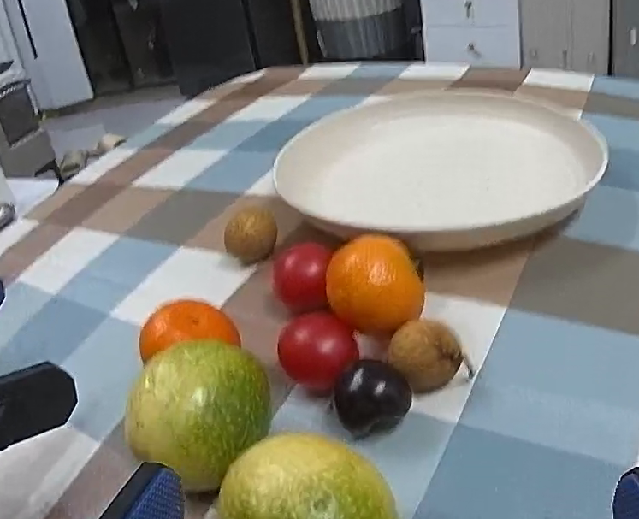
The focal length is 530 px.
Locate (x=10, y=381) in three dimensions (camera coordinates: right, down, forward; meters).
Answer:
(-0.072, 0.025, 0.103)

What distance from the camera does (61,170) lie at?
2.15 metres

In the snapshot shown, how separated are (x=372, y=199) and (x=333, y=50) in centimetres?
206.9

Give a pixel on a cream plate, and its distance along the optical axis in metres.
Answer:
(442,173), 0.364 metres

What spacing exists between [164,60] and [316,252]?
2.93 m

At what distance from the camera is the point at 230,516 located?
0.13 metres

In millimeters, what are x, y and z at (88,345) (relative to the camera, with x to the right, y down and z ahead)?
(-137, 46, 284)

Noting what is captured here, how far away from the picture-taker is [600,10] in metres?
1.52

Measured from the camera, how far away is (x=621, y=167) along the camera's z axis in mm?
334

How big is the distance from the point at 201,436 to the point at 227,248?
0.540 feet

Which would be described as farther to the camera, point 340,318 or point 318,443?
point 340,318

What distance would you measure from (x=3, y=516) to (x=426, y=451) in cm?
19.7

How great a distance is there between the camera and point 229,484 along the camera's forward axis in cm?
13.7

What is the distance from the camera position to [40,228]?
0.46 m

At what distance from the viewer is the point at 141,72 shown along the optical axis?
2.94 m

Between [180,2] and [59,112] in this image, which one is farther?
[59,112]

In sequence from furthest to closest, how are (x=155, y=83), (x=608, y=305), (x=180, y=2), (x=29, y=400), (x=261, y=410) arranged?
(x=155, y=83) → (x=180, y=2) → (x=608, y=305) → (x=261, y=410) → (x=29, y=400)

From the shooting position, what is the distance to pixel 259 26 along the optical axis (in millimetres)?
2262
